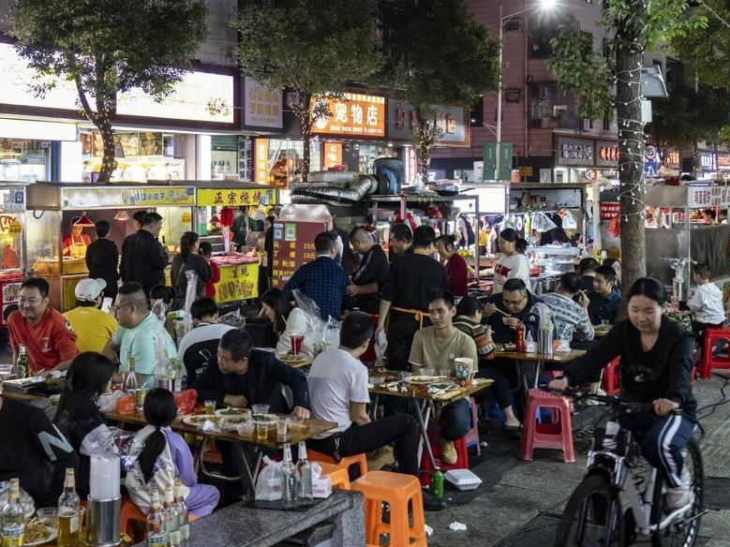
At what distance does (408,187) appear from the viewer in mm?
19285

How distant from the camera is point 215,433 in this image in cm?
739

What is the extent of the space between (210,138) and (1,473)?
24062mm

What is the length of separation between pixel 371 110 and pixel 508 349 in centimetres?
2484

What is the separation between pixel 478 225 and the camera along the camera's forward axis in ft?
65.2

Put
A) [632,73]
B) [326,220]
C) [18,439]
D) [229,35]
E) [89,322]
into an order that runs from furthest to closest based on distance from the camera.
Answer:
[229,35], [326,220], [632,73], [89,322], [18,439]

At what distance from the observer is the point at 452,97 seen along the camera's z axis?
3495 centimetres

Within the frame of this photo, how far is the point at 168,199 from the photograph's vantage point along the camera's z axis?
20.1 metres

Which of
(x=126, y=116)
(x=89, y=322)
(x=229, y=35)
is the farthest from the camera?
(x=229, y=35)

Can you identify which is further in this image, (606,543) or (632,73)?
(632,73)

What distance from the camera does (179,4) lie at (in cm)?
2294

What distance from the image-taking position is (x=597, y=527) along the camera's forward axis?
20.0 feet

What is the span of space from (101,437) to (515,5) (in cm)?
4654

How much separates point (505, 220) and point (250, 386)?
47.2ft

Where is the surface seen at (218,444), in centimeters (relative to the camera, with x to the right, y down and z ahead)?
(-130, 152, 887)

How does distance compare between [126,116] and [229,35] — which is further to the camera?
[229,35]

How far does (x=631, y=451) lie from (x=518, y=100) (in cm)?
4529

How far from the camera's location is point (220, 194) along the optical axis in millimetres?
21565

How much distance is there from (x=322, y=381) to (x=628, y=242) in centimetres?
616

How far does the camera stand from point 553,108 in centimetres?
5011

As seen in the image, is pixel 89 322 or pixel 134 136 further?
pixel 134 136

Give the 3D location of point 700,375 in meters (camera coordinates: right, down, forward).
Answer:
(4.82, 1.46, 14.78)

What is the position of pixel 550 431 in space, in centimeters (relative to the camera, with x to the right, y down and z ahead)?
(190, 162, 1046)
